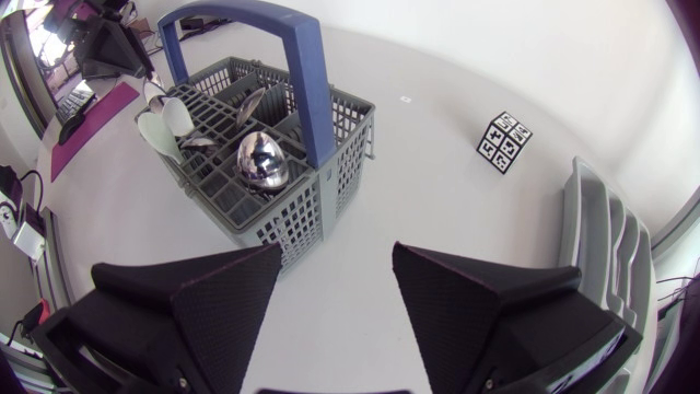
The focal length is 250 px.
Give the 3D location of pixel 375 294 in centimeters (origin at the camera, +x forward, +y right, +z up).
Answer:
(22.0, 3.4, -10.6)

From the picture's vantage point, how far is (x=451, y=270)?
0.214 ft

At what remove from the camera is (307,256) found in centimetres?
24.3

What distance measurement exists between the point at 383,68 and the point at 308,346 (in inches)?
20.16

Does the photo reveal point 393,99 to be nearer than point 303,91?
No

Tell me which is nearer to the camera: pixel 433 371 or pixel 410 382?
pixel 433 371

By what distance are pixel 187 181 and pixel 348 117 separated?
0.466 ft

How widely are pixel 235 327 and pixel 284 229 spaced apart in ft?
0.336

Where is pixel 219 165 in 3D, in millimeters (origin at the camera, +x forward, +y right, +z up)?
(158, -84, 13)

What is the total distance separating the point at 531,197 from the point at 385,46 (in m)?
0.508

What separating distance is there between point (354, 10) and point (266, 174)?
2.258 ft

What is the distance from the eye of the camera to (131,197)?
0.904ft

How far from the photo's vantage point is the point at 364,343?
7.54 inches

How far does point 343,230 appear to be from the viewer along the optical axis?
26.2 cm

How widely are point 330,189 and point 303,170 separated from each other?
0.039 m

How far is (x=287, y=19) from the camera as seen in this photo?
9.4 cm

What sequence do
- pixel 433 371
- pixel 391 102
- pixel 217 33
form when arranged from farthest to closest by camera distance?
pixel 217 33, pixel 391 102, pixel 433 371

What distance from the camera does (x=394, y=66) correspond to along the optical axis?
1.648 feet

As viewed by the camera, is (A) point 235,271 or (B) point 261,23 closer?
(A) point 235,271

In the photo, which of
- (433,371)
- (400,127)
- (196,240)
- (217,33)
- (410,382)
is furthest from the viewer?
(217,33)

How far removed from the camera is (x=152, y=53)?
2.188ft

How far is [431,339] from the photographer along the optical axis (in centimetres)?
7.2

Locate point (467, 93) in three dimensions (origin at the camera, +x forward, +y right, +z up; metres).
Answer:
(0.452, 0.269, 0.192)
